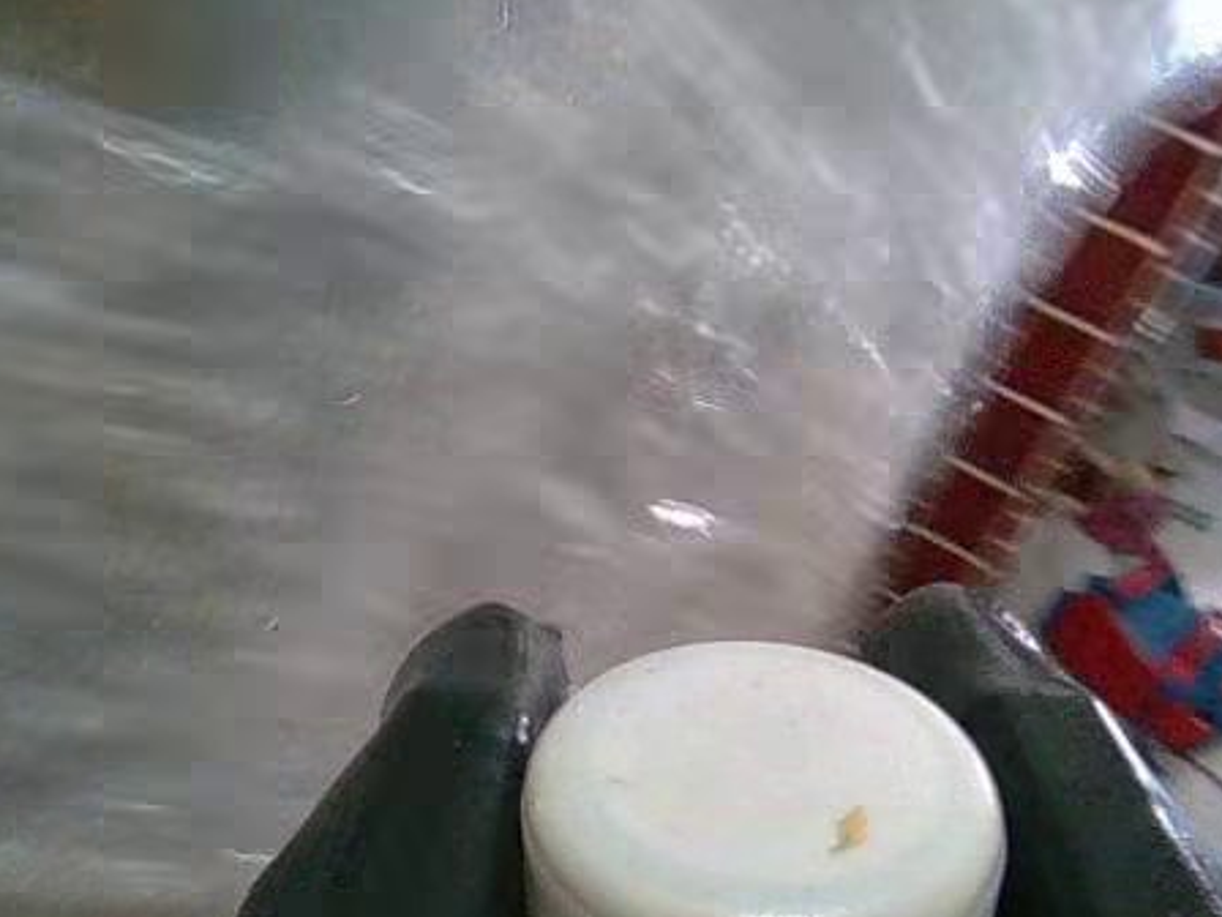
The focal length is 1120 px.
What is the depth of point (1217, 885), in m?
0.061
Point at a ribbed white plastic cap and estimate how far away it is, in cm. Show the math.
Pixel: (765, 831)
Edges: (530, 882), (996, 882)
Apparent span = 996 − 530 = 466 px
Actual span ≈ 2.5 cm
Depth = focal length × actual span / apparent span = 1120 × 2.5 / 466 = 6.0 cm
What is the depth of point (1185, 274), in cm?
52.6
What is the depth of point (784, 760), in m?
0.066
